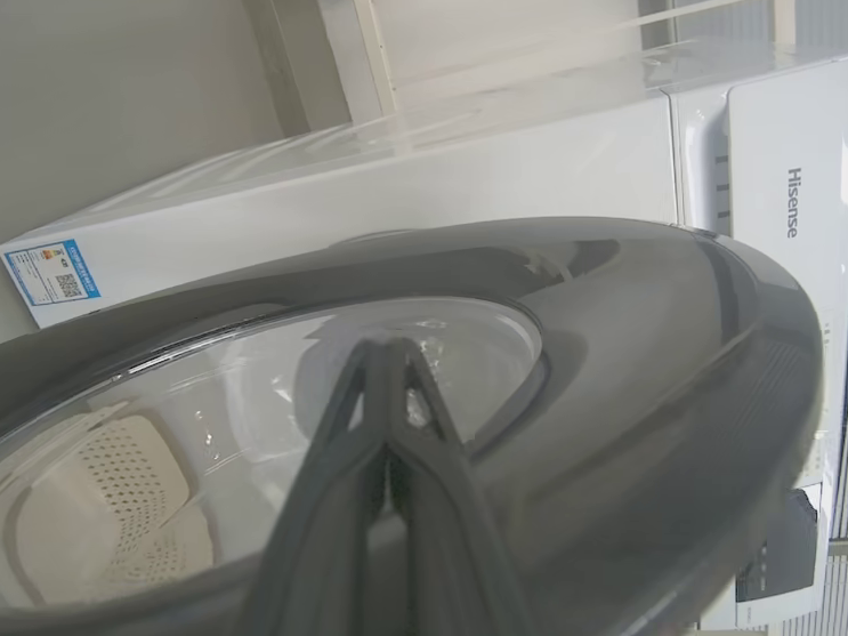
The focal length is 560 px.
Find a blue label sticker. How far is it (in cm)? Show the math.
Position in the image: (49, 267)
Opposite edges: (45, 244), (58, 302)
Size in pixels = √((58 − 45)² + (302 − 244)²) = 59 px
True size ≈ 6.3 cm
Distance from the camera = focal length × true size ÷ size in pixels = 560 × 6.3 ÷ 59 = 59.8 cm
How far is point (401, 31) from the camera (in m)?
1.061
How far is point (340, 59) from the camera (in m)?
1.047
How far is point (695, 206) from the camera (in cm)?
38.6
